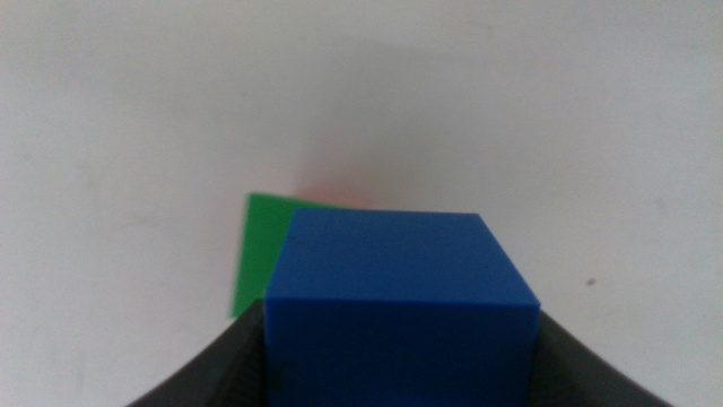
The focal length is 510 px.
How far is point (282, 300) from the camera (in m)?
0.095
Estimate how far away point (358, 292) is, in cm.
9.9
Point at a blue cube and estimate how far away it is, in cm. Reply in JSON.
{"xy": [402, 304], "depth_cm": 9.7}
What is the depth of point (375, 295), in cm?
9.8
